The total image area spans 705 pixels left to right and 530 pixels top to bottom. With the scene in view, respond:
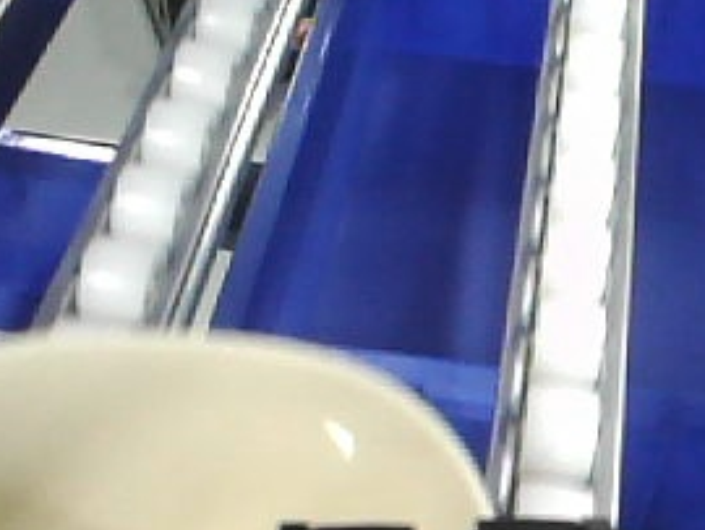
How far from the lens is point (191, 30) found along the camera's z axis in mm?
504

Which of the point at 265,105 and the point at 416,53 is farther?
the point at 416,53

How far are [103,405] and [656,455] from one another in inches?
18.48

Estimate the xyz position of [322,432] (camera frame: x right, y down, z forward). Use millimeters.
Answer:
(-6, 33, 260)

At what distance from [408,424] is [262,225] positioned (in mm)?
508

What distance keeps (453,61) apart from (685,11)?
176mm

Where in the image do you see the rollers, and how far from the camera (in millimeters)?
[580, 124], 458 millimeters

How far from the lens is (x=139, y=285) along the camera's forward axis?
15.96 inches

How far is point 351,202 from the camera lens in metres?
0.893

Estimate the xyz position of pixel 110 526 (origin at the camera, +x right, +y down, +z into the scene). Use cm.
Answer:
(-5.1, 5.5, 28.2)

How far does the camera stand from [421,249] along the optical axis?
865 mm

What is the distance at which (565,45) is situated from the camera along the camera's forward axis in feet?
1.635

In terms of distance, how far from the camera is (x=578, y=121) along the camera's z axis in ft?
1.504

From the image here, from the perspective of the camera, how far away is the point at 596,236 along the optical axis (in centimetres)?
42.2

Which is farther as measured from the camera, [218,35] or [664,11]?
[664,11]

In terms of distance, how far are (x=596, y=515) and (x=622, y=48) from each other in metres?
0.204

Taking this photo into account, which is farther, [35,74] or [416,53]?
[416,53]

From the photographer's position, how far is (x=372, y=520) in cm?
24.9
